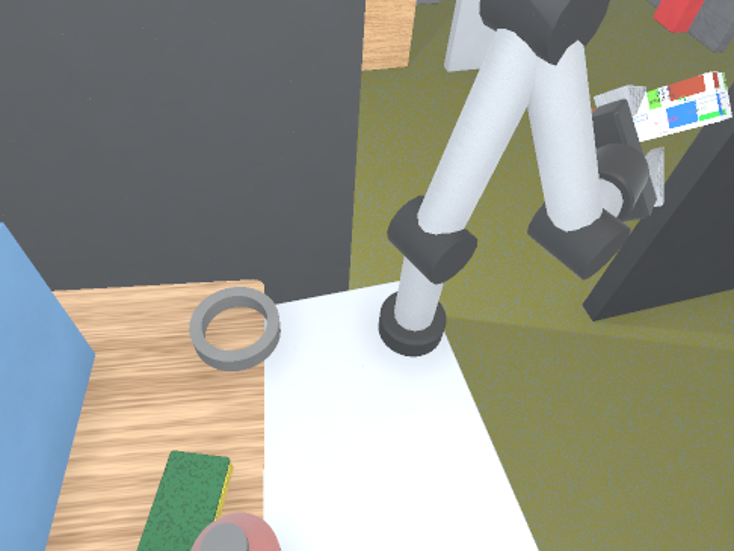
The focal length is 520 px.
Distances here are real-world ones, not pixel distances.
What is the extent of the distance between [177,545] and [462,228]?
383 mm

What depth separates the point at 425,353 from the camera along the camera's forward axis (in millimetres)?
620

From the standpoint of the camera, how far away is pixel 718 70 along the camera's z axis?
2.32 meters

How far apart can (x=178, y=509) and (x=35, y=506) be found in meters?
0.12

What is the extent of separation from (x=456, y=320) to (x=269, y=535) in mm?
1056

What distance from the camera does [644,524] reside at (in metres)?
1.10

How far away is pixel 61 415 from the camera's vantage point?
20.23 inches

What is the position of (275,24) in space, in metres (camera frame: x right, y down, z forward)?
(-0.132, -0.363, 0.739)

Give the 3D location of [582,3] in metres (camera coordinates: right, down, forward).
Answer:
(0.143, -0.181, 0.337)

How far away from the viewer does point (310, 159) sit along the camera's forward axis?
3.115 feet

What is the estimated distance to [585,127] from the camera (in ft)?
1.32

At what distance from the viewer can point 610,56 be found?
2.33m

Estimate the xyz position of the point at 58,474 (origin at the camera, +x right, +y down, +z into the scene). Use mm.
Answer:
(-298, 192, 505)

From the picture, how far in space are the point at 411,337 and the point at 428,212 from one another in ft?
0.59

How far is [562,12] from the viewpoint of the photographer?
0.33 metres

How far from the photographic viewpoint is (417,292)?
1.789 ft
